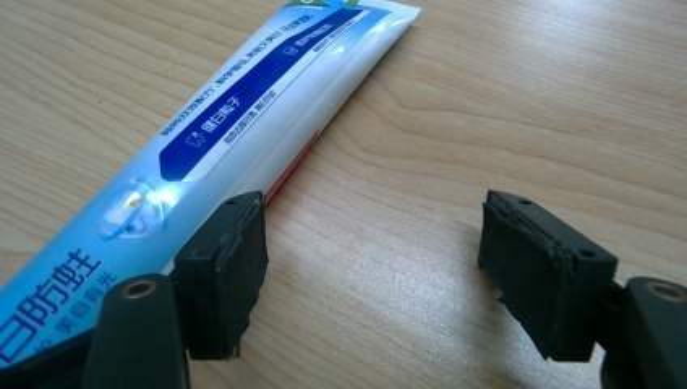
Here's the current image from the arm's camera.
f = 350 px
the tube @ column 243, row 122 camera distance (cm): 10.4
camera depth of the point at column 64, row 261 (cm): 8.4
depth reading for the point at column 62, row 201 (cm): 13.1
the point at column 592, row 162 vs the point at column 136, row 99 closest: point at column 592, row 162
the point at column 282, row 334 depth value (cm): 10.3
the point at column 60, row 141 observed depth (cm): 14.6
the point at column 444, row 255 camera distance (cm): 11.0
